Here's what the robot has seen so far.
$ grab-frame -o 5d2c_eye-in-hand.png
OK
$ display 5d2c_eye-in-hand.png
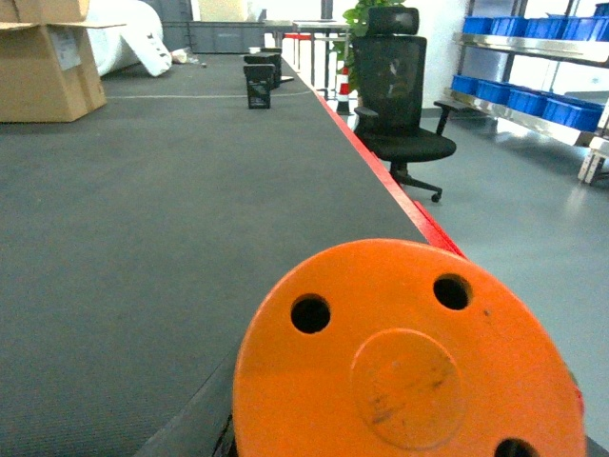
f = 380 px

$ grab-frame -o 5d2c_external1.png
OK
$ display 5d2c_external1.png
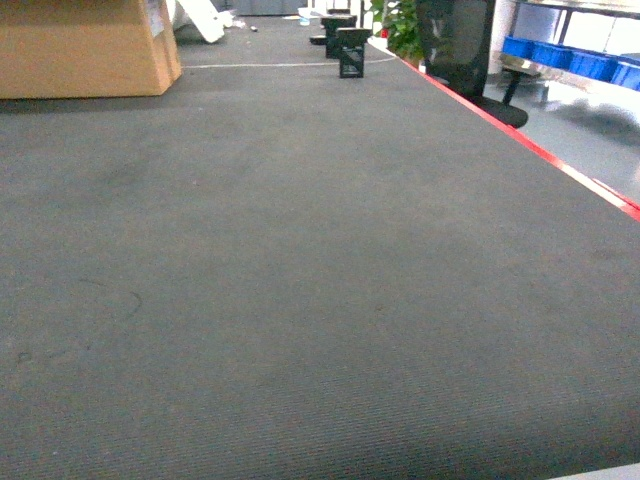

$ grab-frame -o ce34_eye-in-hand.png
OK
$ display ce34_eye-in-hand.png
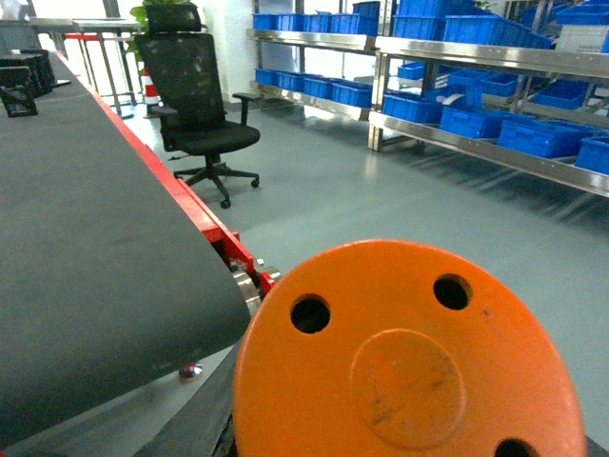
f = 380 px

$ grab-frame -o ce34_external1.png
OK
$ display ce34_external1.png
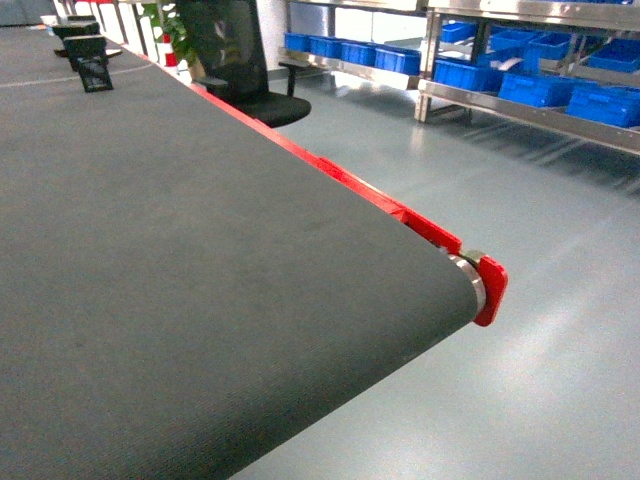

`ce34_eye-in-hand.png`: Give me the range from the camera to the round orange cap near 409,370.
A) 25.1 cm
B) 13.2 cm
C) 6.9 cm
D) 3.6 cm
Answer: C
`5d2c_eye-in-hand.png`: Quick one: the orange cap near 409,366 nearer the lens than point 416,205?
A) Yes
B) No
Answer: A
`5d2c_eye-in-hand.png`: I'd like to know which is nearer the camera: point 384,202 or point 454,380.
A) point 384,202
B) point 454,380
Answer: B
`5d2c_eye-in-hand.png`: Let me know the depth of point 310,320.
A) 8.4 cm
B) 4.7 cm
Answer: A
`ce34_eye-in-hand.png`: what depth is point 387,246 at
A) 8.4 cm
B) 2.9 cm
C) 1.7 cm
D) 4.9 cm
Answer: A
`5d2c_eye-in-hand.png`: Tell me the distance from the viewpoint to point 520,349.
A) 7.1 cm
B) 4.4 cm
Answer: A
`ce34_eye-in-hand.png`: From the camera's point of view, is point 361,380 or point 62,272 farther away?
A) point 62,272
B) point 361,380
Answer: A
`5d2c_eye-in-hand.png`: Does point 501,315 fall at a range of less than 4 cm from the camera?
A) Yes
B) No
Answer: B
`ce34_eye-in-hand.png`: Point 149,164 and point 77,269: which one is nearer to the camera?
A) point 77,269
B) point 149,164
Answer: A
